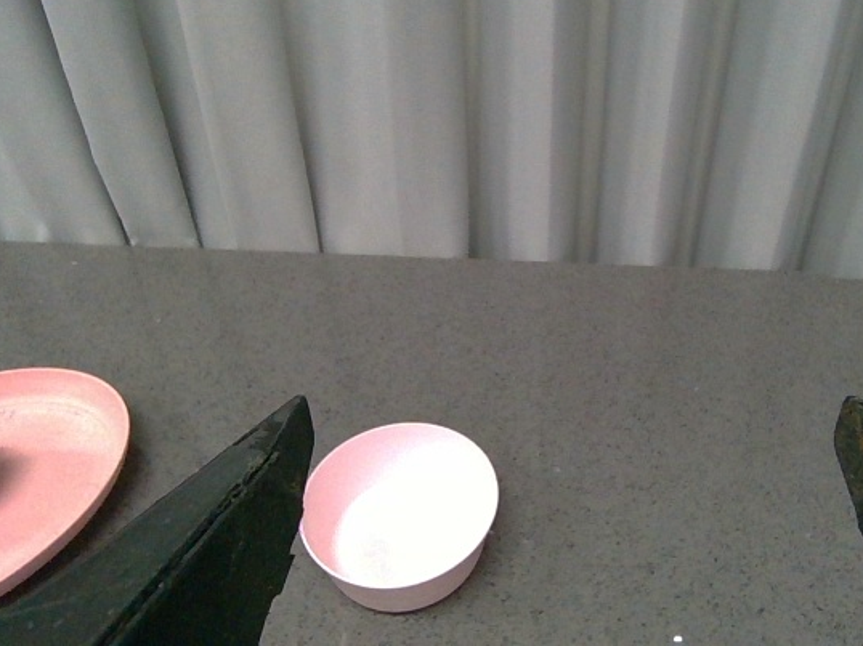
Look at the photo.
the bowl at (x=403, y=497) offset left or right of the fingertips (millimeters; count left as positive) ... 83
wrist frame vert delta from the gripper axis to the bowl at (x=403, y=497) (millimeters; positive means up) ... -294
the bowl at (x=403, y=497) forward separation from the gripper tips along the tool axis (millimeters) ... 231
